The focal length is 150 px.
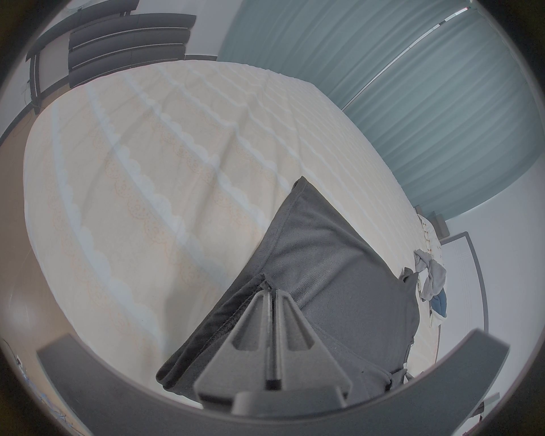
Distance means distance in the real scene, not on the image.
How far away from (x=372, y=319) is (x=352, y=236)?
155 millimetres

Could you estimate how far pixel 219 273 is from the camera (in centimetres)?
12.7

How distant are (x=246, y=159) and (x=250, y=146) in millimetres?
32

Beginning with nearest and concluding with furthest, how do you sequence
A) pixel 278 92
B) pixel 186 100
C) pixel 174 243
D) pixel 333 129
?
pixel 174 243 → pixel 186 100 → pixel 278 92 → pixel 333 129

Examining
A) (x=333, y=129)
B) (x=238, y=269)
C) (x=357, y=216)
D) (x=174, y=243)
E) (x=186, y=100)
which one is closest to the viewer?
(x=174, y=243)

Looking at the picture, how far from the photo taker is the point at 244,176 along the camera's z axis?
18.4cm

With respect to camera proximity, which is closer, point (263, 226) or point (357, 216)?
point (263, 226)

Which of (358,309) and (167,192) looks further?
(358,309)

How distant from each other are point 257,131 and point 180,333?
29.3cm

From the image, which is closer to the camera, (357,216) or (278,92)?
(357,216)

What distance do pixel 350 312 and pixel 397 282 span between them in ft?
0.83

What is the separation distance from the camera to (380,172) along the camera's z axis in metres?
0.63

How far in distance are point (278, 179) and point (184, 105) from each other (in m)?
0.20

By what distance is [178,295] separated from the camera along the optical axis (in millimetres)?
101

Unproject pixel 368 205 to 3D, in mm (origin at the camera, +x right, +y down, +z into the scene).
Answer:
(266, -34, 358)

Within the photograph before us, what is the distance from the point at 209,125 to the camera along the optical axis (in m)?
0.19

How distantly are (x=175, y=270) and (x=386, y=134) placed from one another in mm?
1612

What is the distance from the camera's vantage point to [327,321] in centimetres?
15.6

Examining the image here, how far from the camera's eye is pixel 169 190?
0.422 feet

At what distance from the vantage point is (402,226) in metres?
0.51

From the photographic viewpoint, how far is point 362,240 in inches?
9.88

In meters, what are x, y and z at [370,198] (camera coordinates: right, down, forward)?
(0.298, -0.060, 0.390)

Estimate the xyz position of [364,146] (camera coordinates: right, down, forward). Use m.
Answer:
(0.503, -0.388, 0.668)
